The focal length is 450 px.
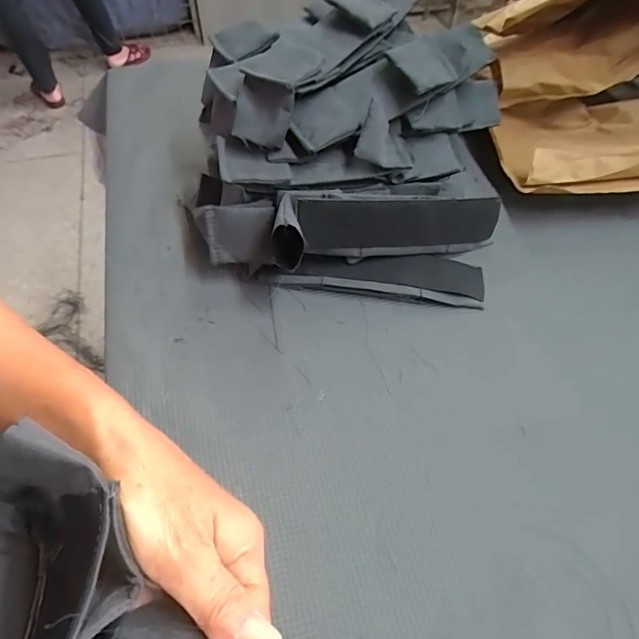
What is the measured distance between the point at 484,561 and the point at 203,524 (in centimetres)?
17.7

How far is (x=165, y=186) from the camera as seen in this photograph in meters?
0.446

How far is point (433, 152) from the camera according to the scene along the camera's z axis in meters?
0.388

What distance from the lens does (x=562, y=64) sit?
0.454 metres

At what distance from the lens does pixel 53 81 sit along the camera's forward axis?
2310mm

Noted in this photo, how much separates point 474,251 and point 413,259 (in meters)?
0.063

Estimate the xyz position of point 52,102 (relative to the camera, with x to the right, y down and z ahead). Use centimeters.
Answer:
(-140.3, -114.1, 237.3)

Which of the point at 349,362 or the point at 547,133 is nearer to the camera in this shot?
the point at 349,362

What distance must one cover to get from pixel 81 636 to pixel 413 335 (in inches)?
10.33

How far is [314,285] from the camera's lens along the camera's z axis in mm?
367

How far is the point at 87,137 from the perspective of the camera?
7.027ft

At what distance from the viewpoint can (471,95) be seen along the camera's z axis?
398mm

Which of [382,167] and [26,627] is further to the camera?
[382,167]

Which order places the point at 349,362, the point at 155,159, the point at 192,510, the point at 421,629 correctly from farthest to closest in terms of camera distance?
the point at 155,159
the point at 349,362
the point at 421,629
the point at 192,510

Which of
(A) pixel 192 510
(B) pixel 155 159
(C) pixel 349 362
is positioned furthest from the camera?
(B) pixel 155 159

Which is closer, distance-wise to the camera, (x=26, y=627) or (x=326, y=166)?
(x=26, y=627)

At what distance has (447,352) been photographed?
0.339 meters

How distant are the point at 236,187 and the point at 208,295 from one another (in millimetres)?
90

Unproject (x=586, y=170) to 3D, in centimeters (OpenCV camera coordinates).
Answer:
(23.8, -13.3, 40.3)

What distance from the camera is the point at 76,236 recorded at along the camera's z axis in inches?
67.06

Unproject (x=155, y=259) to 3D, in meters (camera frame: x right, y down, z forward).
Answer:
(-0.142, -0.052, 0.393)

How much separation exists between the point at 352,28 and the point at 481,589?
400mm

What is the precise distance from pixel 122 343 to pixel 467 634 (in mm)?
289
